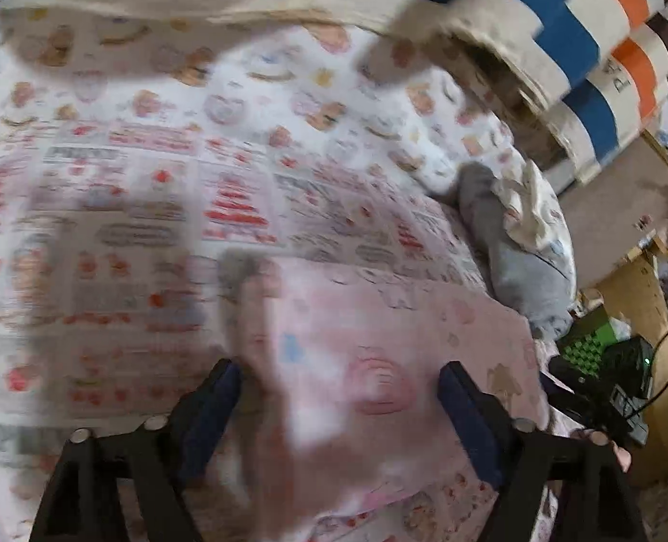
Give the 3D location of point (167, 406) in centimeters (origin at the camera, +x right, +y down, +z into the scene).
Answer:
(-6.5, 5.1, 9.2)

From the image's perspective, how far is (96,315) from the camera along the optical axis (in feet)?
0.303

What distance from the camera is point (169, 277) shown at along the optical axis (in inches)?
4.87

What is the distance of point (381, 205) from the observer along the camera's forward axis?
288 mm

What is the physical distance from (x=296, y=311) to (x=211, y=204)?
0.334 feet

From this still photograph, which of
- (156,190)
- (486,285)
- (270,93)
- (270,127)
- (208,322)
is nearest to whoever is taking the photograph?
(208,322)

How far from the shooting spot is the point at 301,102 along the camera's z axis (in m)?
0.232

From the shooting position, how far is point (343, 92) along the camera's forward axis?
229mm

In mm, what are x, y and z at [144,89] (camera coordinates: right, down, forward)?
(-148, -144, 163)

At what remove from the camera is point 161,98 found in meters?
0.177

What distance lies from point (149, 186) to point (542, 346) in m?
0.530

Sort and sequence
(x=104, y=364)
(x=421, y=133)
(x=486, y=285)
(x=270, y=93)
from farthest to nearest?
(x=486, y=285) → (x=421, y=133) → (x=270, y=93) → (x=104, y=364)

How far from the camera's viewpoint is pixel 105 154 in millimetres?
133

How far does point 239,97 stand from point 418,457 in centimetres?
27.2

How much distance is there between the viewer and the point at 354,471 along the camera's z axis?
85 mm

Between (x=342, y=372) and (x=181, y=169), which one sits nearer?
(x=342, y=372)

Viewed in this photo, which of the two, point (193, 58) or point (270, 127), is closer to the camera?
point (193, 58)

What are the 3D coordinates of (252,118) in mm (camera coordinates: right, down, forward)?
(-71, -135, 229)

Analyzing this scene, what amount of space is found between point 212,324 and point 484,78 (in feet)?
1.671

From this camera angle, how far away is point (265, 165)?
0.711 ft

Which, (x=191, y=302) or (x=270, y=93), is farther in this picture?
(x=270, y=93)

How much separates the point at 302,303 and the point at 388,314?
0.045 m

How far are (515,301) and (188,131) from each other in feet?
1.224
